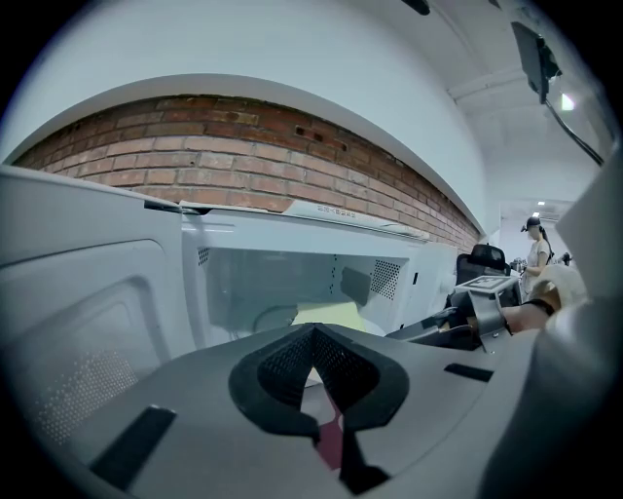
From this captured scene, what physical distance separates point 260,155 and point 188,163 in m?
0.234

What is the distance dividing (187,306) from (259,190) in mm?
423

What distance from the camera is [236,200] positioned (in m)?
0.417

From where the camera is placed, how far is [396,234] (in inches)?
7.35

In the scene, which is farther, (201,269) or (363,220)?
(363,220)

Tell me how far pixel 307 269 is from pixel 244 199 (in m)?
0.293

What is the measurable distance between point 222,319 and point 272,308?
128mm

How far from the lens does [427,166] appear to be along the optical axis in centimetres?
57.4

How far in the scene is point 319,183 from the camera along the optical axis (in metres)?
0.514

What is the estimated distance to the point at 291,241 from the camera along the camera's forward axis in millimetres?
130

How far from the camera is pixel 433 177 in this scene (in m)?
0.670

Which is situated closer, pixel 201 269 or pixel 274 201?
pixel 201 269

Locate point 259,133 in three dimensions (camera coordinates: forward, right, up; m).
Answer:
(0.402, -0.180, 0.398)

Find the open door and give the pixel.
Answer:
(88, 321)

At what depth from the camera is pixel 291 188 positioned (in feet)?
1.569

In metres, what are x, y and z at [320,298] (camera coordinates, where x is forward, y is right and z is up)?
(0.438, 0.024, -0.145)

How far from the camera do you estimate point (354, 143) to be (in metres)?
0.541

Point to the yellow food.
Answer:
(326, 315)

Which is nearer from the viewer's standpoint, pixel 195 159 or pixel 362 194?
pixel 195 159
